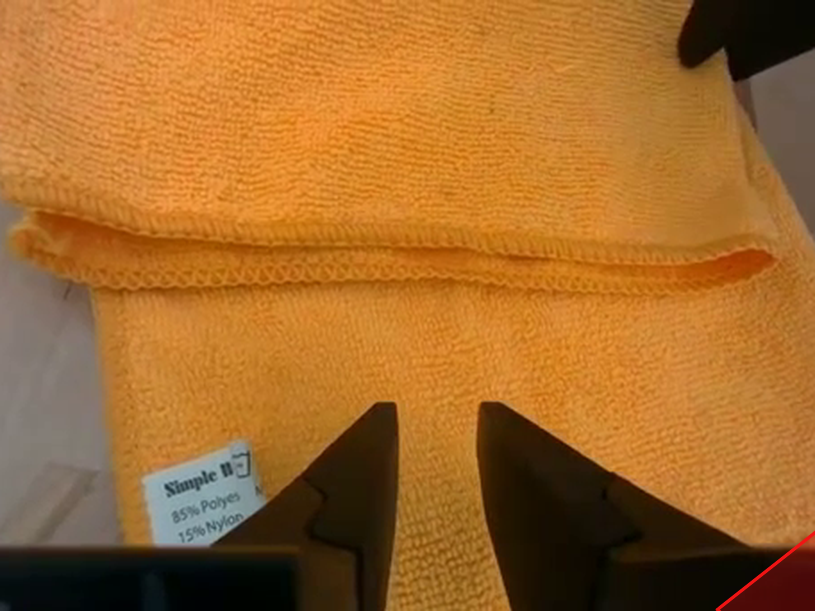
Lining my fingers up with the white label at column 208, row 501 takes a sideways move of 4.7 cm left.
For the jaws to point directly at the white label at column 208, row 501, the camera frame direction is down.
